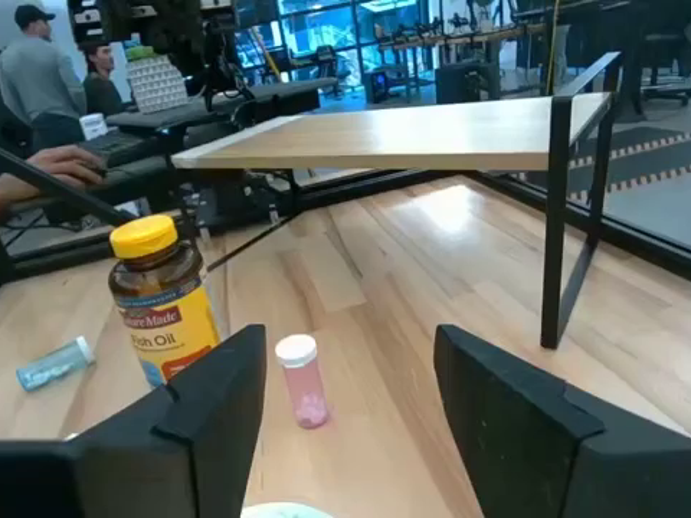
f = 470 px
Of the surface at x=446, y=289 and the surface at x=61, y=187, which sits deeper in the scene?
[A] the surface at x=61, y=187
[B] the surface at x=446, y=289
A
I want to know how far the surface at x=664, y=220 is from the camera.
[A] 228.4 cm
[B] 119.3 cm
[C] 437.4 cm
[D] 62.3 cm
A
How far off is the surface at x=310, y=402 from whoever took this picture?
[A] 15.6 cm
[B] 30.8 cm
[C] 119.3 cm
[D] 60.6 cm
B
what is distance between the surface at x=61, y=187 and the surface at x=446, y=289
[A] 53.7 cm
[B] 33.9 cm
A
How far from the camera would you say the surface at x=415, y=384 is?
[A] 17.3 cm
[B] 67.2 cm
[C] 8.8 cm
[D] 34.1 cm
D
